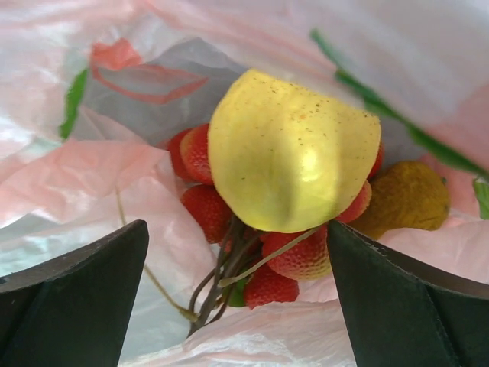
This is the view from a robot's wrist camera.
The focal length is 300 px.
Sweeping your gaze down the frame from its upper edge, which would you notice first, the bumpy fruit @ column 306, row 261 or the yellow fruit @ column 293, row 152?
the yellow fruit
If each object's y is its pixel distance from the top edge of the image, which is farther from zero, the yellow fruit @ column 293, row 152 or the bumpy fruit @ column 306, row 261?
the bumpy fruit
